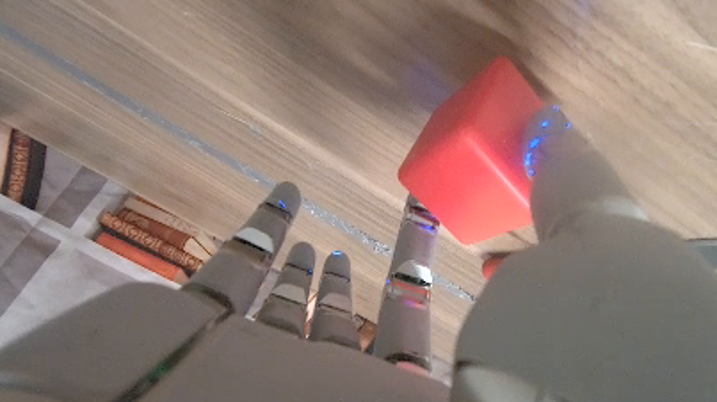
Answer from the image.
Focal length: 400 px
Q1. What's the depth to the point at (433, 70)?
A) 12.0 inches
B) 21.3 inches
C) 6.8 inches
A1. C) 6.8 inches

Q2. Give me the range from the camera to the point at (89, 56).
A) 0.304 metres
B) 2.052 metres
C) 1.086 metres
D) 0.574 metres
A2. A) 0.304 metres

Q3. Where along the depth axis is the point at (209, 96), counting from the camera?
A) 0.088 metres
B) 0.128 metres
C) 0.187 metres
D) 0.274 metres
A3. D) 0.274 metres

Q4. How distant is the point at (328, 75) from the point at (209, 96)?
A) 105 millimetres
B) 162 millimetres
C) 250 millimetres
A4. A) 105 millimetres

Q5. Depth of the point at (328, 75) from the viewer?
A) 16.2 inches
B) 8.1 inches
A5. B) 8.1 inches

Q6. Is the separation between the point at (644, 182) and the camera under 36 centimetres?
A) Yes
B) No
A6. A) Yes

